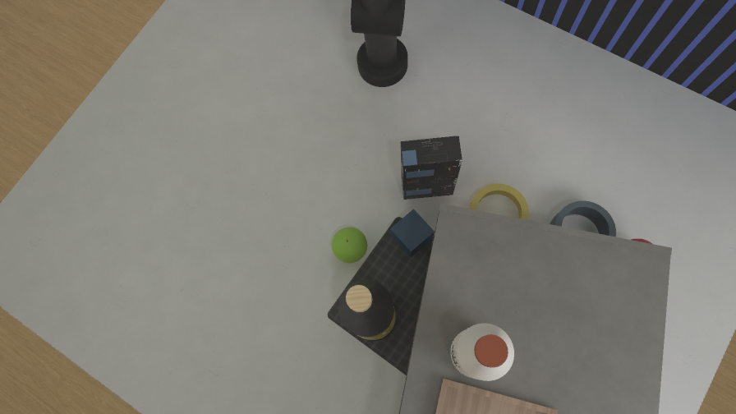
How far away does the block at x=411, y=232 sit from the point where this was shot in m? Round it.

Its depth is about 0.90 metres.

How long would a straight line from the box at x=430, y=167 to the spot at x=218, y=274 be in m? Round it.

0.43 metres

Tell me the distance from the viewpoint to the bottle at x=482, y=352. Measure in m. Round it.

0.50 metres or so.

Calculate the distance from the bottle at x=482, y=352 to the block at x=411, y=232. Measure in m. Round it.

Roughly 0.41 metres.

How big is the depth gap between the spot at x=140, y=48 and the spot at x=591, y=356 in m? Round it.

0.47 metres more distance.

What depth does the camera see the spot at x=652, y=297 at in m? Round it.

0.63 metres, roughly.

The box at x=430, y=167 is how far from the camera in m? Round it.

0.81 metres or so.

